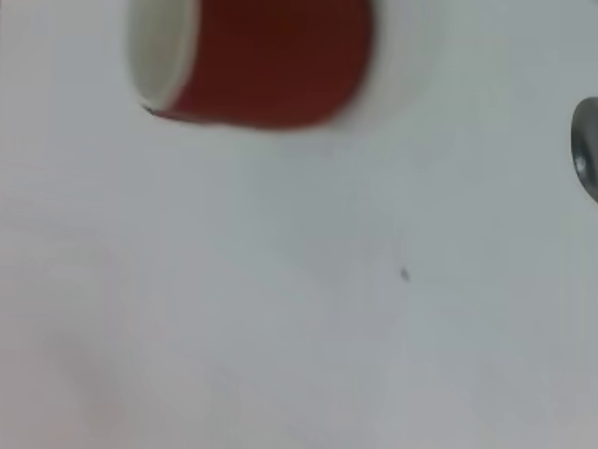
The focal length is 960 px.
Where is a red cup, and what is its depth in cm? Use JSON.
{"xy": [251, 16], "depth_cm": 39.0}
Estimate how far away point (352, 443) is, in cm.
43.4
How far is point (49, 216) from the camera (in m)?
0.788
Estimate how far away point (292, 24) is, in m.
0.402
